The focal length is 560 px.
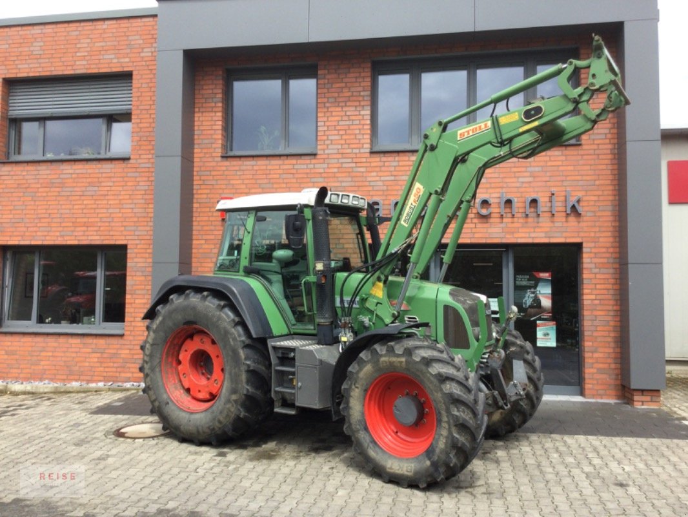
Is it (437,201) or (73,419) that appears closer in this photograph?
(437,201)

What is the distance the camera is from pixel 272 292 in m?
5.84

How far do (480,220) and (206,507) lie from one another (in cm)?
551

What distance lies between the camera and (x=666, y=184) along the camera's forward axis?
1002 centimetres

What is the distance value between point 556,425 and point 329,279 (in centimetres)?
334

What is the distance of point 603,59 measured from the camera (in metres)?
4.63

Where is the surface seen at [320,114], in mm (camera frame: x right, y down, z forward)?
(-362, -2219, 8539)

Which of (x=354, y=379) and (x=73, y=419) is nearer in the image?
(x=354, y=379)

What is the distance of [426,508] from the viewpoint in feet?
13.5

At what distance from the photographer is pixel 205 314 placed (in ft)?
18.5

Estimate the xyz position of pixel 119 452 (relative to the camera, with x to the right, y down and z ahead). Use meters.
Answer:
(-2.20, 1.90, 5.44)

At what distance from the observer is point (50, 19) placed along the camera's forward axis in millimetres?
9047

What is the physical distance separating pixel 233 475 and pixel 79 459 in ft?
5.25

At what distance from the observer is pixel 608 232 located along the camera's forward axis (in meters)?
7.77

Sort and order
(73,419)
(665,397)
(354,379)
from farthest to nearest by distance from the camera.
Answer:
(665,397) → (73,419) → (354,379)

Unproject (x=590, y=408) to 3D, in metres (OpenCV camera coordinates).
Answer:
(3.22, 1.95, 7.23)

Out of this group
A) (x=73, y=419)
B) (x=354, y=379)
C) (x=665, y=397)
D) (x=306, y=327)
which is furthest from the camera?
(x=665, y=397)

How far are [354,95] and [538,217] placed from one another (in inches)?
129

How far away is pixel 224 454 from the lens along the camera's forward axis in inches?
211

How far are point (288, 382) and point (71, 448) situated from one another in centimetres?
230

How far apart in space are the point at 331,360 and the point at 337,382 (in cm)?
23

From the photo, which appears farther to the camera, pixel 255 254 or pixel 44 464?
pixel 255 254

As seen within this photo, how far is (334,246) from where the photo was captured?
580 cm
